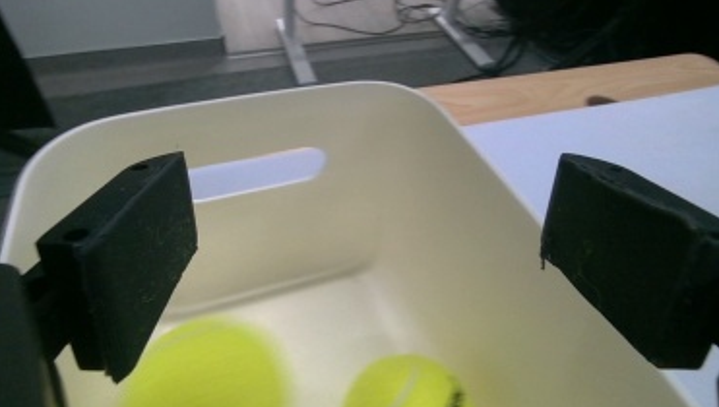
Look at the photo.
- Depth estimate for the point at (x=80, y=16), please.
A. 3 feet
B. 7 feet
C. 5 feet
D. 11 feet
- C
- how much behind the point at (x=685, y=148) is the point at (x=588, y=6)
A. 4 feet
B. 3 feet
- A
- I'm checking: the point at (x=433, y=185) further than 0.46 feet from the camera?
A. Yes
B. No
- A
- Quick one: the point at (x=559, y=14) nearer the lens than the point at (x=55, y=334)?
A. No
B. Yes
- A
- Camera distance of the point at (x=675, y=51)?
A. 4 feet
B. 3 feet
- A
